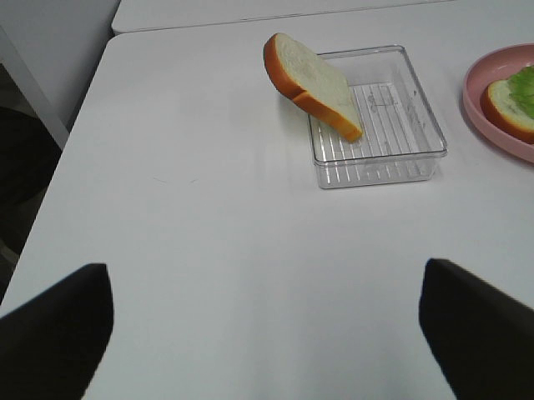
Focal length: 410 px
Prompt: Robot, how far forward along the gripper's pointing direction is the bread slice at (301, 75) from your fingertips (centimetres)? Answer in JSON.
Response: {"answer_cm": 35.2}

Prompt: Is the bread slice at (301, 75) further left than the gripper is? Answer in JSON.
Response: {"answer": false}

